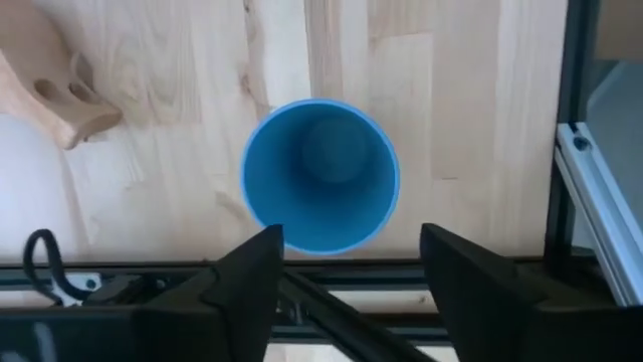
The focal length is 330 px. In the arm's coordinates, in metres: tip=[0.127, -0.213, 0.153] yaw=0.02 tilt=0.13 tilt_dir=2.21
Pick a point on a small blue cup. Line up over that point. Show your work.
Small blue cup: pixel (319, 175)
Going straight down, the gripper lands at: (352, 160)
Gap right in the image ≈ -0.025 m
Gap up in the image ≈ -0.012 m
Image right, in the arm's axes = (cos(yaw), sin(yaw)) = (cos(0.02), sin(0.02)) = (1.000, 0.020)
Image up, in the arm's axes = (-sin(yaw), cos(yaw)) = (-0.020, 1.000)
Move = gap right × image right + gap up × image up = -0.025 × (1.000, 0.020) + (-0.012) × (-0.020, 1.000) = (-0.025, -0.013) m
Target = tip + move = (0.127, -0.213) + (-0.025, -0.013) = (0.102, -0.226) m
Length of the move = √((-0.025)² + (-0.013)²) = 0.028 m
Lined up already (within 0.02 m)? 0.028 ≥ 0.02, so no
